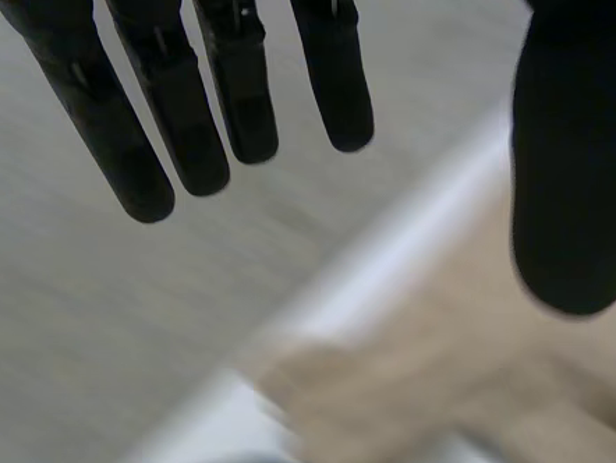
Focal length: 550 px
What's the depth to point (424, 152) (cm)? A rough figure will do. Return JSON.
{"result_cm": 81}
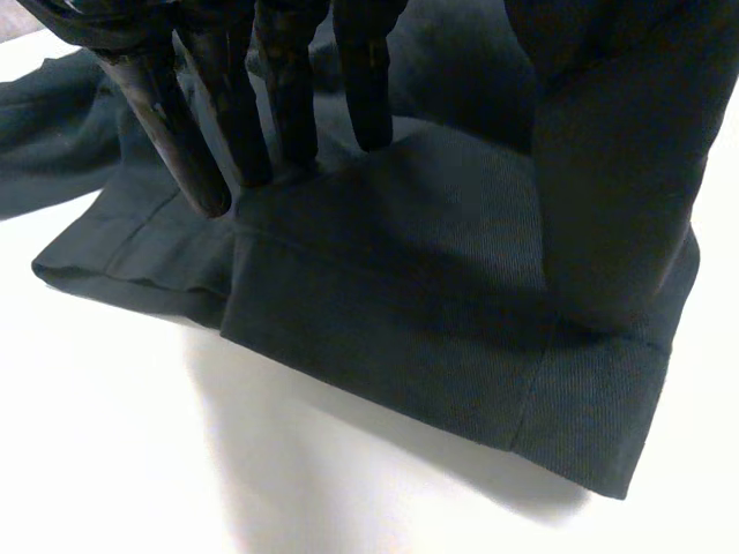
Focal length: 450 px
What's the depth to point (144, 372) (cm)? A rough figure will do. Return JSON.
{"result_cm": 30}
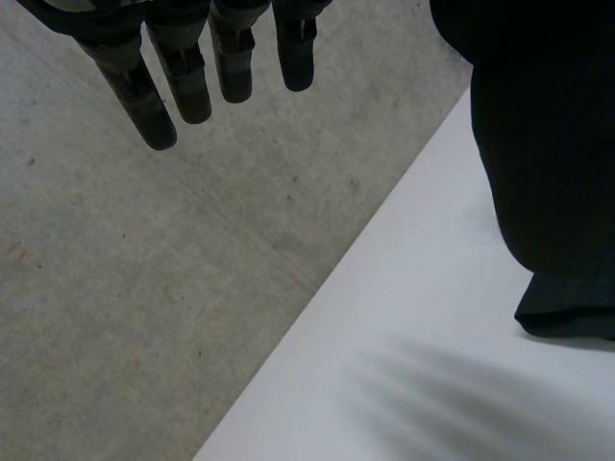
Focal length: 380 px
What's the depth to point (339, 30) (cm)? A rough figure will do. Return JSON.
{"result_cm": 77}
